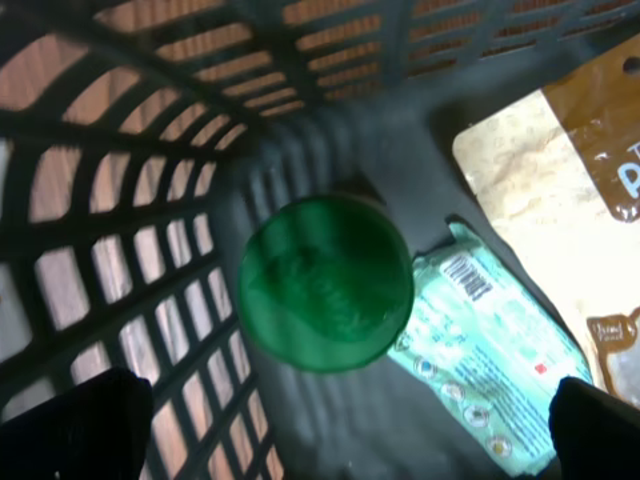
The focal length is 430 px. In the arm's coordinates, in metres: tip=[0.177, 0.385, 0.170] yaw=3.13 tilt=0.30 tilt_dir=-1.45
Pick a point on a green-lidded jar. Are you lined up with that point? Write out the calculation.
Green-lidded jar: pixel (327, 287)
Going straight down, the gripper lands at: (351, 303)
Offset right in the picture ≈ -0.009 m
Offset up in the picture ≈ 0.006 m
Picture right, in the arm's axes = (cos(yaw), sin(yaw)) = (cos(3.13), sin(3.13)) = (-1.000, 0.012)
Picture up, in the arm's axes = (-sin(yaw), cos(yaw)) = (-0.012, -1.000)
Move = offset right × picture right + offset up × picture up = -0.009 × (-1.000, 0.012) + 0.006 × (-0.012, -1.000) = (0.009, -0.006) m
New position = tip + move = (0.177, 0.385) + (0.009, -0.006) = (0.186, 0.379) m
Distance to move = √(0.009² + (-0.006)²) = 0.011 m
Lined up (within 0.02 m)? 0.011 < 0.02, so yes
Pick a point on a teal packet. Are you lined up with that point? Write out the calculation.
Teal packet: pixel (484, 347)
Going straight down, the gripper lands at: (351, 303)
Offset right in the picture ≈ 0.070 m
Offset up in the picture ≈ -0.043 m
Picture right, in the arm's axes = (cos(yaw), sin(yaw)) = (cos(3.13), sin(3.13)) = (-1.000, 0.012)
Picture up, in the arm's axes = (-sin(yaw), cos(yaw)) = (-0.012, -1.000)
Move = offset right × picture right + offset up × picture up = 0.070 × (-1.000, 0.012) + (-0.043) × (-0.012, -1.000) = (-0.069, 0.044) m
New position = tip + move = (0.177, 0.385) + (-0.069, 0.044) = (0.108, 0.429) m
Distance to move = √((-0.069)² + 0.044²) = 0.082 m
Lined up (within 0.02 m)? 0.082 ≥ 0.02, so no
